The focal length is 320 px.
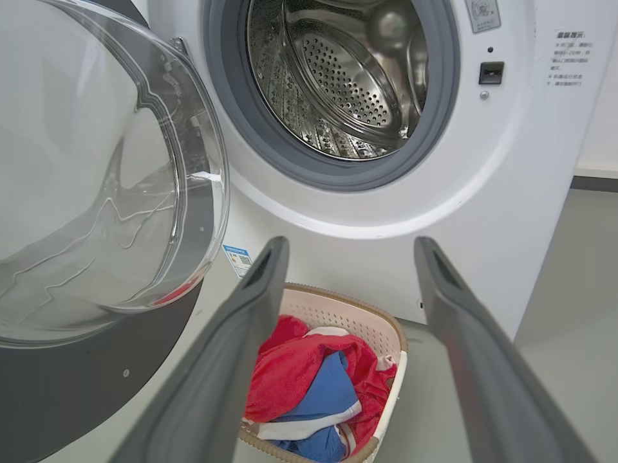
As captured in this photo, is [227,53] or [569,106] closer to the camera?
[569,106]

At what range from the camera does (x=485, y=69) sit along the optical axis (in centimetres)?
29.8

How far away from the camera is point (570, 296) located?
58.9 cm

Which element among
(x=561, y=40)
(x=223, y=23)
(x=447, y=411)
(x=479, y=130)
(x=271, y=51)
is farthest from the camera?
(x=271, y=51)

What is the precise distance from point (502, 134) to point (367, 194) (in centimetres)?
19.8

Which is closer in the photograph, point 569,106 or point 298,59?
point 569,106

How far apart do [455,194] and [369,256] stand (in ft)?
0.592

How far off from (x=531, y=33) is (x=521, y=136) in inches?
3.74

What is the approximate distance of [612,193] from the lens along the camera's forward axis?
77.2 cm

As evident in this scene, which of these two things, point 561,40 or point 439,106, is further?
point 439,106

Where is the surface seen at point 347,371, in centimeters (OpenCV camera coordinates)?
(5.8, 21.4, 48.2)

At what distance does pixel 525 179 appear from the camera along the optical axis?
329 mm

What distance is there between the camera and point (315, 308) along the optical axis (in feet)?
1.919

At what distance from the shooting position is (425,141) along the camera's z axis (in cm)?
37.4

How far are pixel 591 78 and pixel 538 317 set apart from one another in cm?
49.1

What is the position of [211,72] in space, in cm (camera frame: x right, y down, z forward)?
(-13.7, -22.5, 45.9)

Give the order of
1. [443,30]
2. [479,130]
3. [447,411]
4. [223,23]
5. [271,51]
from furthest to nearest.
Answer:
[271,51]
[447,411]
[223,23]
[479,130]
[443,30]

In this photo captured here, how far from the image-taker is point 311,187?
1.680ft

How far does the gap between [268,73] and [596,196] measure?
3.006ft

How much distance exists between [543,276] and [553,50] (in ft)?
1.817

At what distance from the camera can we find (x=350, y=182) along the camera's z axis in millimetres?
470

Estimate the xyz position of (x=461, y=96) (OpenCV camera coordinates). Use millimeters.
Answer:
(165, -148, 326)

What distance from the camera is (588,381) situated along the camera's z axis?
46.9cm
